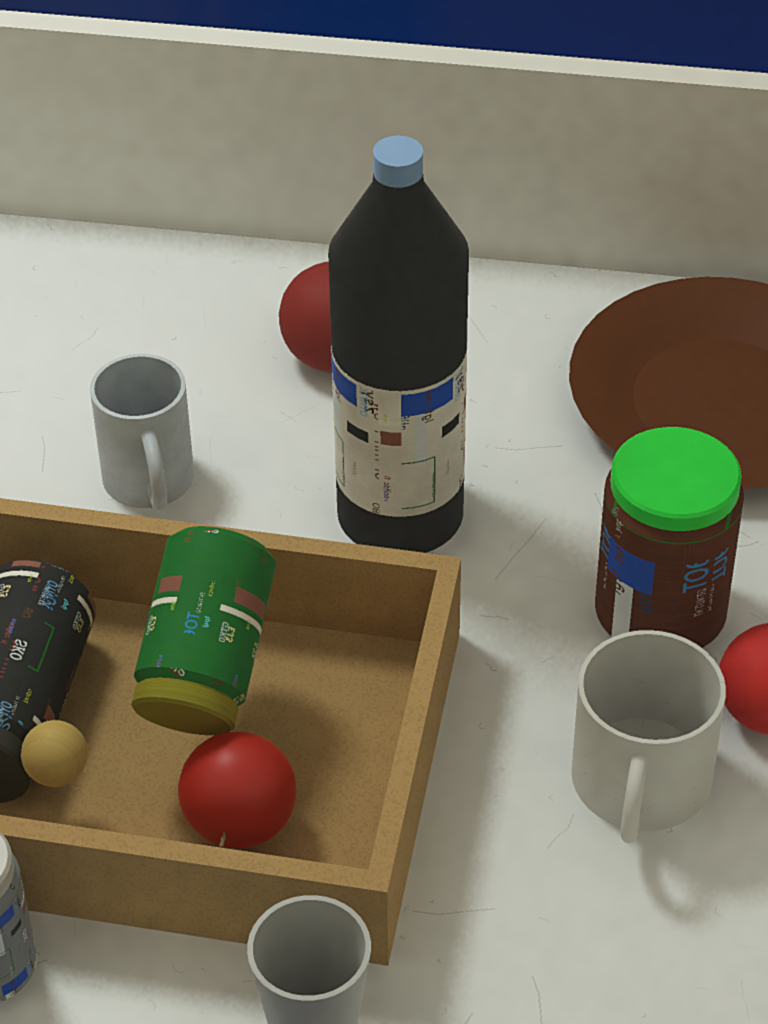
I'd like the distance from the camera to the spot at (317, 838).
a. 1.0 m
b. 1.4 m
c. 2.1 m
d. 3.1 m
b.
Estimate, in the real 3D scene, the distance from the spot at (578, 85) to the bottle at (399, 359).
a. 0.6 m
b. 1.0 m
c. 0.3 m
c.
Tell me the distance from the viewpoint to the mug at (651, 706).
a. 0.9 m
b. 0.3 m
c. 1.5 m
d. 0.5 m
c.
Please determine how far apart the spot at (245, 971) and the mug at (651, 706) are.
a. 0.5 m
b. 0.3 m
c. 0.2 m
b.
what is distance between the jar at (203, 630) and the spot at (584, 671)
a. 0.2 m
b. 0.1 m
a.
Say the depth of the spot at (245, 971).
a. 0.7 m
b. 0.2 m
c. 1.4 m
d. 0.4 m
c.
